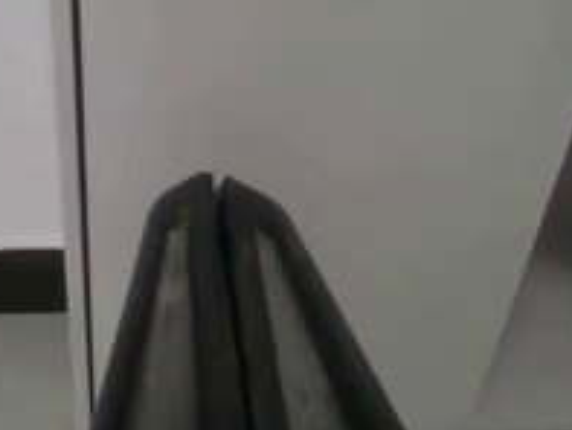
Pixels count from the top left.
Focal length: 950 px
Input: Can you tell how far the shut door near (376, 7) is from the camera (millimetres)? Just the number.
Output: 413
Input: From the camera's point of view, is pixel (367, 74) more than 1100 mm away? Reply YES or NO.
Output: NO
Input: Measure the straight-line distance from the shut door near (376, 7) to pixel (367, 74). Report lengths in millimetres. Just the number.
Output: 32
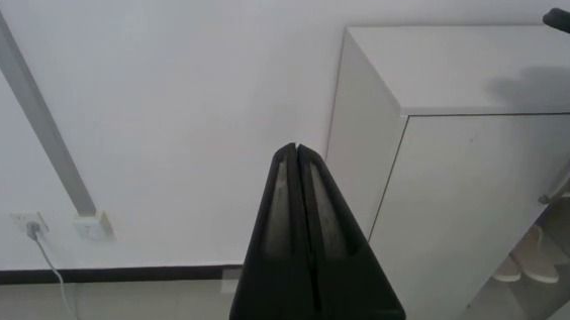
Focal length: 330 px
Input: Can you tell how far the cabinet door near (463, 207) is from the camera (millimetres)? Just the number.
Output: 424
Input: From the camera's point of view, is pixel (118, 153) more than 1000 mm away? Reply YES or NO.
Output: NO
Input: Measure the straight-line distance from the cabinet door near (463, 207) to pixel (418, 139). Report lengths in millimetres. Just the number.
Output: 146
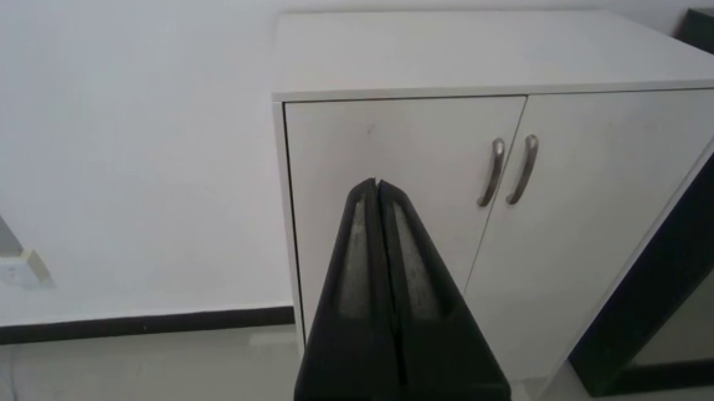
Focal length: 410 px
Input: Can you tell how far pixel (289, 121) is from the camera (millimetres)? Just the number.
Output: 363
Input: From the camera's point of view, is the handles near (528, 166) more than 600 mm away? Reply YES or NO.
Output: NO
Input: Measure the straight-line distance from the handles near (528, 166) to pixel (289, 121). Report lengths in millimetres. Just the number.
Output: 256
